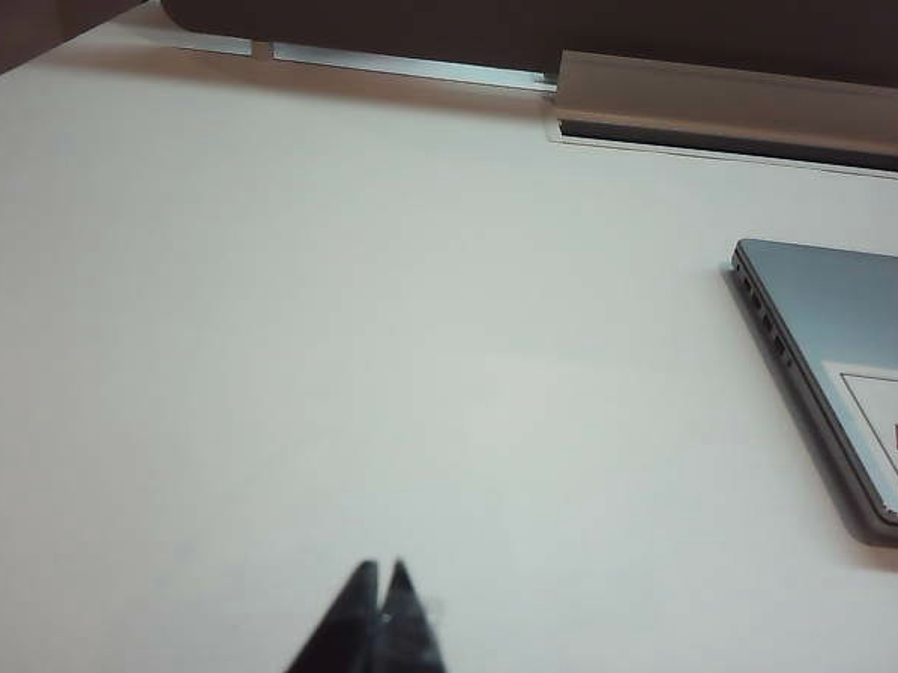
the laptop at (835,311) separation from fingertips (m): 0.369
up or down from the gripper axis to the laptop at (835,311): down
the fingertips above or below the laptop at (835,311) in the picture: below
